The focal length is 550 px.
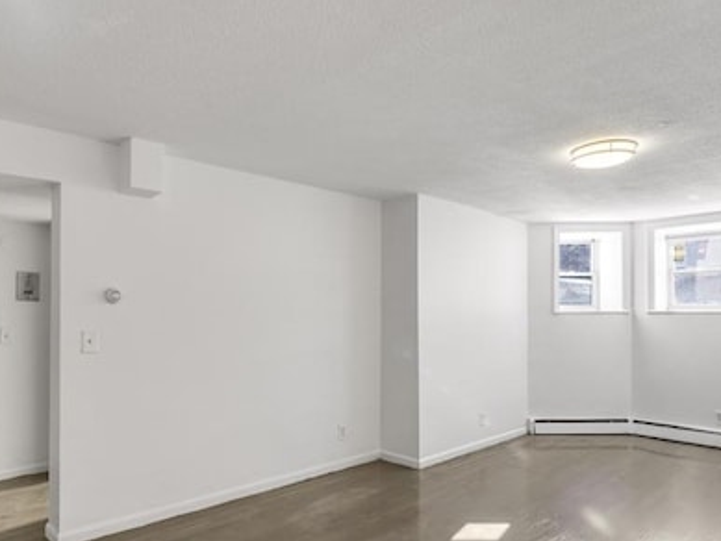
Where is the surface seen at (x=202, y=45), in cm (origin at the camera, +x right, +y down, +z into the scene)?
(-61, -87, 223)

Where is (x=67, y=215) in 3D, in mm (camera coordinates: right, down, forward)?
(-1714, -308, 3286)

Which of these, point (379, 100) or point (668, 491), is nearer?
point (379, 100)

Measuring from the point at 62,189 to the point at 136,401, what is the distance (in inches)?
53.0

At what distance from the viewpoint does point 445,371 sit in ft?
16.0

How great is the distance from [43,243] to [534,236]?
4.88 m

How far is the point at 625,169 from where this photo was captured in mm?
3917

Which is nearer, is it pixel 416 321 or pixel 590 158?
pixel 590 158

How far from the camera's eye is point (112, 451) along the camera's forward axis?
10.9ft

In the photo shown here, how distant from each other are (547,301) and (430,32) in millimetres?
4542

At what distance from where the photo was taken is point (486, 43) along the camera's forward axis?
2.16 m

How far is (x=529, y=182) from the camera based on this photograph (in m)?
4.31

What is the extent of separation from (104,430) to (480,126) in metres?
2.86

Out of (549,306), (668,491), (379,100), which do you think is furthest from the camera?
(549,306)

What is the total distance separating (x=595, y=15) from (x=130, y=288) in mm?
2911

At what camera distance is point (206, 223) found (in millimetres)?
3886

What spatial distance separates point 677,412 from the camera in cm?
562

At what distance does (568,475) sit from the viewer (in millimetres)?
4374

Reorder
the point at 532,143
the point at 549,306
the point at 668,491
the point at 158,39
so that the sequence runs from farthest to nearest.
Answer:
the point at 549,306 → the point at 668,491 → the point at 532,143 → the point at 158,39

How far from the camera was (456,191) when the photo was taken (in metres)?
4.68

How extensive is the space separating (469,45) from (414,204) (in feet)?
8.55

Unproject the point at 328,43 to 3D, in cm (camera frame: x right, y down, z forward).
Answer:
(-12, -86, 219)
